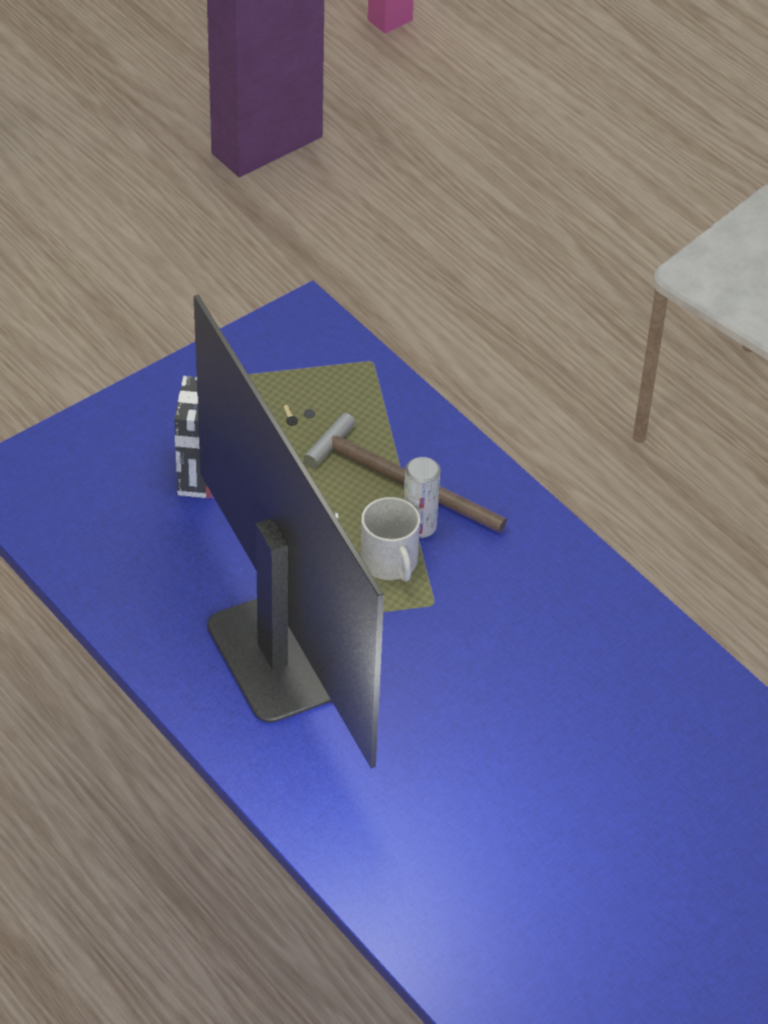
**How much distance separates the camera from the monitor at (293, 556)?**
It's about 3.42 m away.

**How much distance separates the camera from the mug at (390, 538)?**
It's about 3.80 m away.

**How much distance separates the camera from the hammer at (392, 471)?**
It's about 3.87 m away.

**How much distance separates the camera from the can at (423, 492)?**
It's about 3.73 m away.

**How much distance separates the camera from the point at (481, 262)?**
It's about 5.54 m away.

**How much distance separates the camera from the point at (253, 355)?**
It's about 4.07 m away.

